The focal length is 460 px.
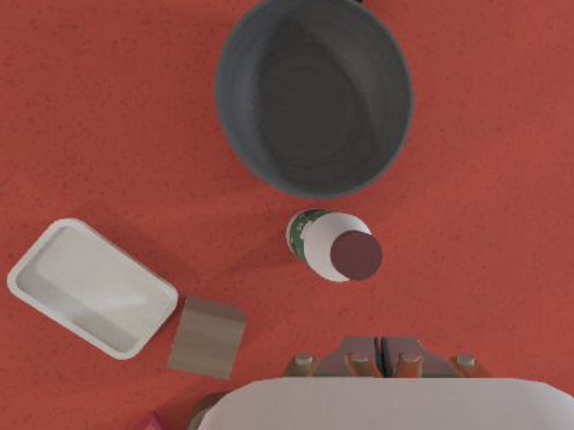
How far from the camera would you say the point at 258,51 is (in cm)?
37.4

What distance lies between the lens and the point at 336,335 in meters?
0.42

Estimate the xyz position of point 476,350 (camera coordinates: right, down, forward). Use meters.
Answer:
(0.193, 0.139, 0.439)

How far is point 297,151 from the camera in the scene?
0.40m

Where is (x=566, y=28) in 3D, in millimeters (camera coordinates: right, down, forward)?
(274, -183, 434)

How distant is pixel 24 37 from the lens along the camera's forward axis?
14.51 inches

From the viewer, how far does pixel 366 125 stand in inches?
15.53

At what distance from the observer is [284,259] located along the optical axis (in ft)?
1.33

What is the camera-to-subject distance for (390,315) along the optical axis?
42.3 cm

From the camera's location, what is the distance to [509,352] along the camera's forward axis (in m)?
0.45
